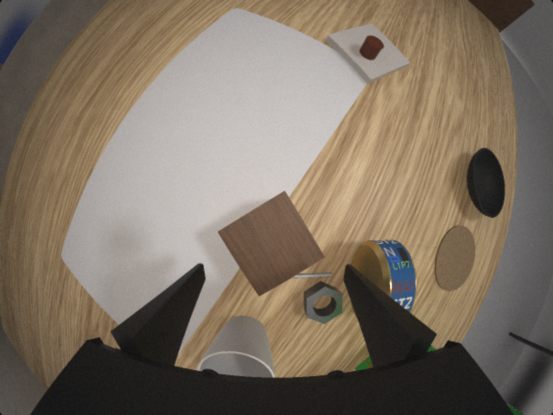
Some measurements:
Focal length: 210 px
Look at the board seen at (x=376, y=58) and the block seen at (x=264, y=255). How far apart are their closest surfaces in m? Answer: 0.190
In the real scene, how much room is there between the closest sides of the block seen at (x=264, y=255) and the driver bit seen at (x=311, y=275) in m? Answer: 0.013
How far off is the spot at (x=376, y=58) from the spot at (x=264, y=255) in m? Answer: 0.289
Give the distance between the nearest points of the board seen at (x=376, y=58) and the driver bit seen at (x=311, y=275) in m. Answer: 0.240
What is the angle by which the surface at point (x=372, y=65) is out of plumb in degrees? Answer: 90
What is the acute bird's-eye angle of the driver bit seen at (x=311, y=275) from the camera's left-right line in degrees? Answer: 0
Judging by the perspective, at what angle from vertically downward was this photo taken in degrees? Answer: 3
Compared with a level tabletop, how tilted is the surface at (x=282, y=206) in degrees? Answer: 0
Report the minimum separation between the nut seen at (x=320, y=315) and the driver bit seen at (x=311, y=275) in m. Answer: 0.005
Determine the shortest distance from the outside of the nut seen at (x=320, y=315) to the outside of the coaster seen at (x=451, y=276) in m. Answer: 0.146
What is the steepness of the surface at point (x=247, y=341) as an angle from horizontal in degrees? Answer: 85
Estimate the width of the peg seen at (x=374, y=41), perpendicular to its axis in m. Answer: 0.025
